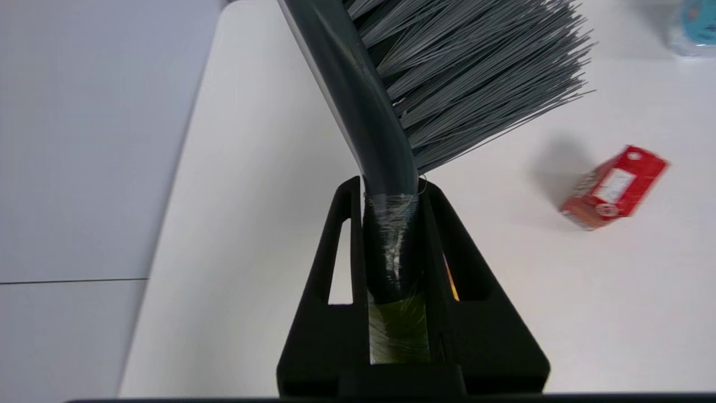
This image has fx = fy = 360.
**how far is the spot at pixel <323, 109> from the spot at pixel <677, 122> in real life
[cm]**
Approximately 37.1 cm.

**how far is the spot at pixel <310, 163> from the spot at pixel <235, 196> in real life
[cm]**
Approximately 10.5 cm.

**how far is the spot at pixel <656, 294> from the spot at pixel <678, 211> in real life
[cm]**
Approximately 8.1 cm.

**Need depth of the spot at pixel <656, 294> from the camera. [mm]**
The camera is 322 mm from the spot at pixel <656, 294>.

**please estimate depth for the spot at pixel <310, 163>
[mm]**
Roughly 437 mm from the viewpoint.

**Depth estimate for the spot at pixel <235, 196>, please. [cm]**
Approximately 45.3 cm.

